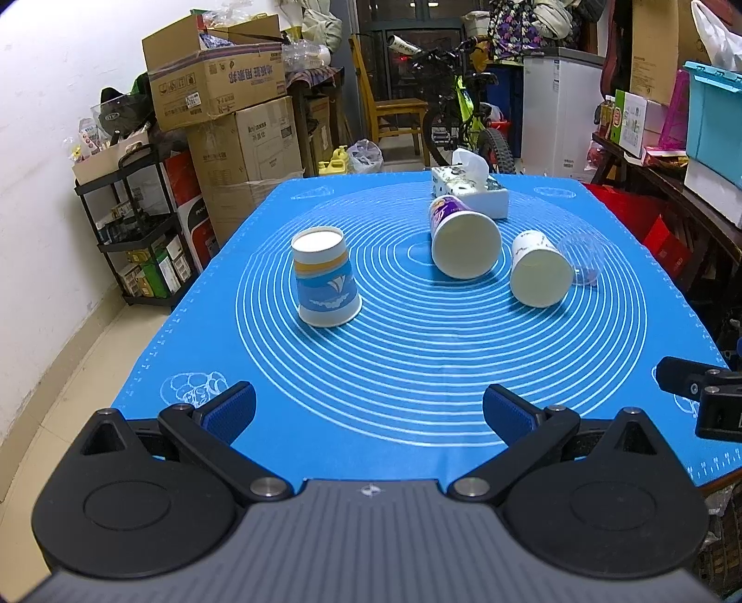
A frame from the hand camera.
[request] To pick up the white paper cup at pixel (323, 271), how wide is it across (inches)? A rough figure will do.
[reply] 2 in.
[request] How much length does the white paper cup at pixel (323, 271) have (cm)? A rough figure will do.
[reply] 10 cm.
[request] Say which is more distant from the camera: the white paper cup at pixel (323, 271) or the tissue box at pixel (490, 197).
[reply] The tissue box.
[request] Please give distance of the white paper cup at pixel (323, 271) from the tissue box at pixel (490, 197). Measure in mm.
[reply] 306 mm.
